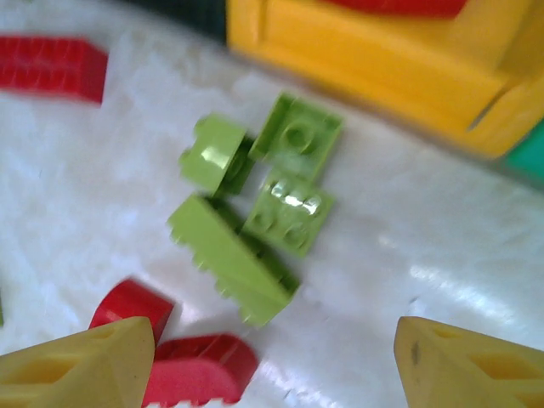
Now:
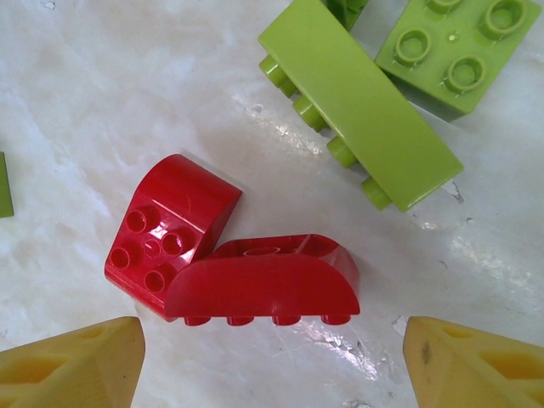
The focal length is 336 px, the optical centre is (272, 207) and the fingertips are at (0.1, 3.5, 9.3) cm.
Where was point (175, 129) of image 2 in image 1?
[126, 259]
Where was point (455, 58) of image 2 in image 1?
[289, 226]
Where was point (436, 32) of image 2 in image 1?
[276, 211]
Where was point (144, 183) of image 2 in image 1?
[105, 300]
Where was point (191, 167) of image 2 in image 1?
[137, 288]
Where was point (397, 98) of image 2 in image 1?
[248, 261]
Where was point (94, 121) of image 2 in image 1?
[68, 253]
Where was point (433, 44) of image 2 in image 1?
[274, 218]
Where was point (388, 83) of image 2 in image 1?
[244, 251]
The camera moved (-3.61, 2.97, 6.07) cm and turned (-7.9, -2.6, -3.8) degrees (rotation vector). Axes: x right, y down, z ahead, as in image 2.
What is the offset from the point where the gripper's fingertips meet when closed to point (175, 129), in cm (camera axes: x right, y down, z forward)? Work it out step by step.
Match in image 1: (126, 259)
Lens distortion: small
Without the rotation = (126, 259) rotated by (7.9, 2.6, 3.8) degrees = (144, 203)
Disparity in y = 203 - 129 = 74 px
Pixels from centre = 203 - 207 = -4 px
Depth = (focal length * move down - pixels from centre * move ahead) / disparity = (336 * 2.97 - (-4) * 6.07) / 74 = (997.92 - (-24.28)) / 74 = 1022.2 / 74 = 13.8 cm
Right of the camera = (x - centre x) * depth / focal length = (175 - 272) * 13.8 / 336 = -4.0 cm
Down from the camera = (y - centre y) * depth / focal length = (129 - 207) * 13.8 / 336 = -3.2 cm
Offset = (right, down, depth) - fingertips = (-4.0, -3.2, 13.8) - (0.1, 3.5, 9.3) = (-4.1, -6.7, 4.5) cm
Between the fingers? no
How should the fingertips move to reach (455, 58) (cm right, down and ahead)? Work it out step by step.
Match in image 1: (289, 226)
Lens distortion: small
Without the rotation = (289, 226) rotated by (7.9, 2.6, 3.8) degrees = (305, 181)
Disparity in x = 305 - 455 = -150 px
Pixels from centre = 305 - 272 = 33 px
Depth = (focal length * move right - pixels from centre * move ahead) / disparity = (336 * (-3.61) - 33 * 6.07) / (-150) = (-1212.96 - 200.31) / (-150) = -1413.27 / (-150) = 9.4 cm
Right of the camera = (x - centre x) * depth / focal length = (455 - 272) * 9.4 / 336 = 5.1 cm
Down from the camera = (y - centre y) * depth / focal length = (58 - 207) * 9.4 / 336 = -4.2 cm
Offset = (right, down, depth) - fingertips = (5.1, -4.2, 9.4) - (0.1, 3.5, 9.3) = (5.0, -7.7, 0.1) cm
Between the fingers? no
